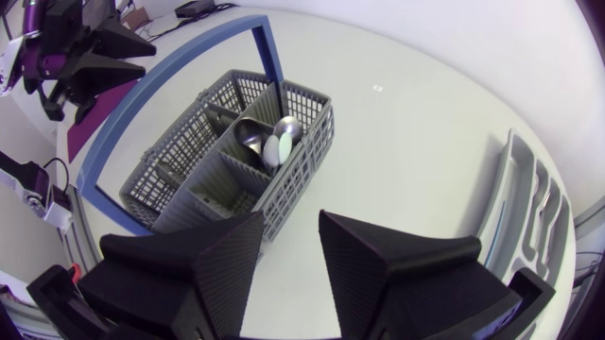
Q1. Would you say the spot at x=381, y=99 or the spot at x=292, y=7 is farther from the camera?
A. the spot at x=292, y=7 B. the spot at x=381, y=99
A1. A.

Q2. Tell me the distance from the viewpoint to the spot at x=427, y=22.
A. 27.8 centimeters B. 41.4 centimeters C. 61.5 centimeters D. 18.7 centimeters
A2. B.

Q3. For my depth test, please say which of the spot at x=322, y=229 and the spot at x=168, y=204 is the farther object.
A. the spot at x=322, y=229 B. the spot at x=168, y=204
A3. B.

